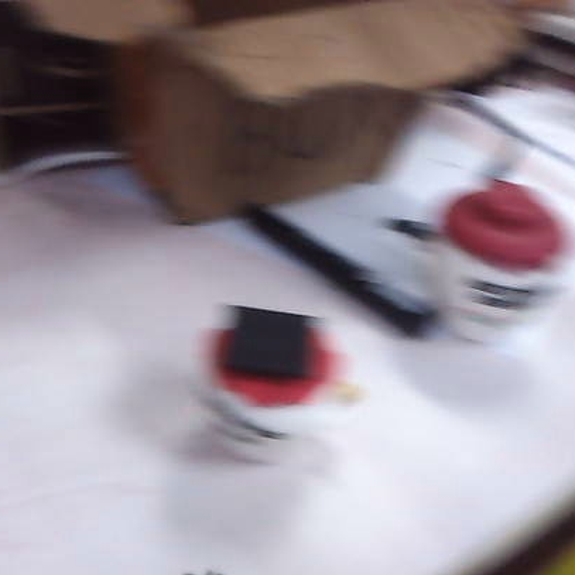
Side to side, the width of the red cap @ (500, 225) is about 0.047 meters.
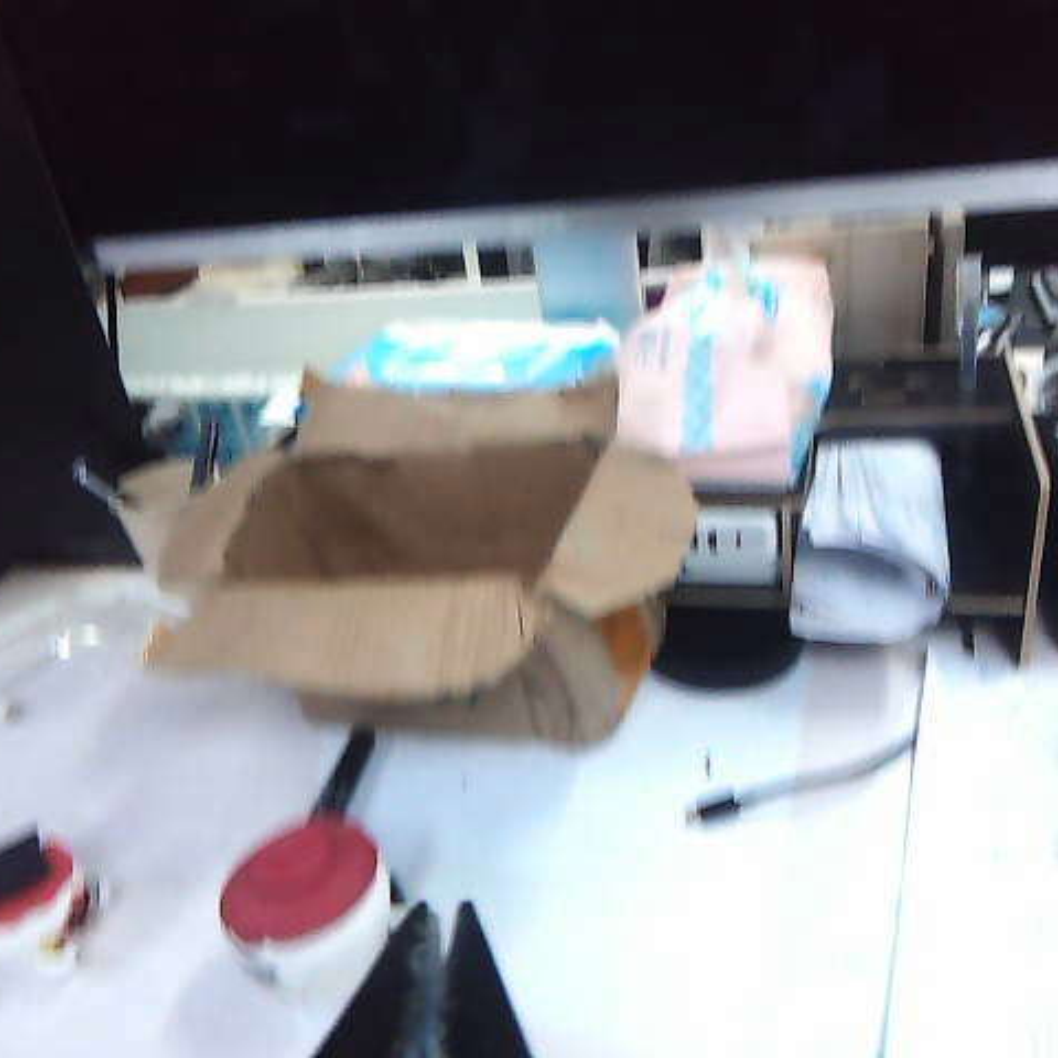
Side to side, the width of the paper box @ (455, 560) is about 0.189 meters.
